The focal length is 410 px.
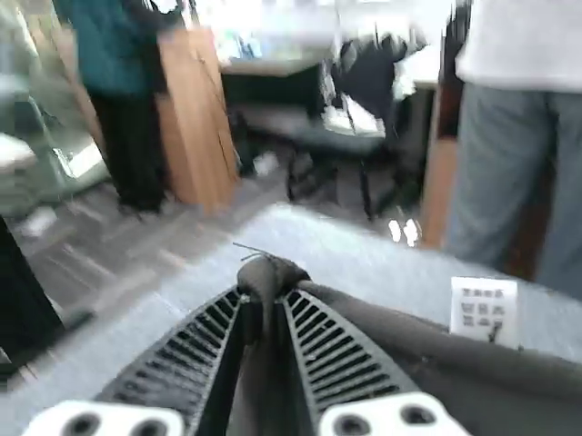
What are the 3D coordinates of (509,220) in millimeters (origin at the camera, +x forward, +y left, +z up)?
(918, -502, -13)

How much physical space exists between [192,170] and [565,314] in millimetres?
1794

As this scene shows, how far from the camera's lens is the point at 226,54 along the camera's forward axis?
2285mm

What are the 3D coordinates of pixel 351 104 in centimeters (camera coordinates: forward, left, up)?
(186.5, -31.3, 49.2)

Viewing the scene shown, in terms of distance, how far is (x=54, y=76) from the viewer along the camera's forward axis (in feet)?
7.653

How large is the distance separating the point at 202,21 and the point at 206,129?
48.4cm

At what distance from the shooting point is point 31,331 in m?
1.378

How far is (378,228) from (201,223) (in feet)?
2.787

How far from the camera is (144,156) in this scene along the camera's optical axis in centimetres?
206.2

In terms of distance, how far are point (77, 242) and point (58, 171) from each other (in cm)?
64.9

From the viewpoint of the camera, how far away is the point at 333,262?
24.46 inches

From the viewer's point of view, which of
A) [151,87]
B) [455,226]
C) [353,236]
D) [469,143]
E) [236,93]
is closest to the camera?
[353,236]

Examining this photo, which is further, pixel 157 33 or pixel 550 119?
pixel 157 33

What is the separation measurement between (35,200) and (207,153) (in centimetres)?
107.0

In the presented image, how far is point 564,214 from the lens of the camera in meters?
0.788

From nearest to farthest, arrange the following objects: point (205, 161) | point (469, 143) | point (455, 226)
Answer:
point (469, 143) → point (455, 226) → point (205, 161)

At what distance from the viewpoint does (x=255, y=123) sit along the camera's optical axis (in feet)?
7.927

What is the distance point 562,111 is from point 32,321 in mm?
1551

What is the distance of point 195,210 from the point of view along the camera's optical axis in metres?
2.137

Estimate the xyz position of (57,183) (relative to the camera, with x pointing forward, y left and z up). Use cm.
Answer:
(242.4, 130.2, 17.7)

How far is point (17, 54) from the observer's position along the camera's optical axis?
7.171 ft

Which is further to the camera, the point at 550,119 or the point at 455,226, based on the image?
the point at 455,226

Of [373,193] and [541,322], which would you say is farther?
[373,193]
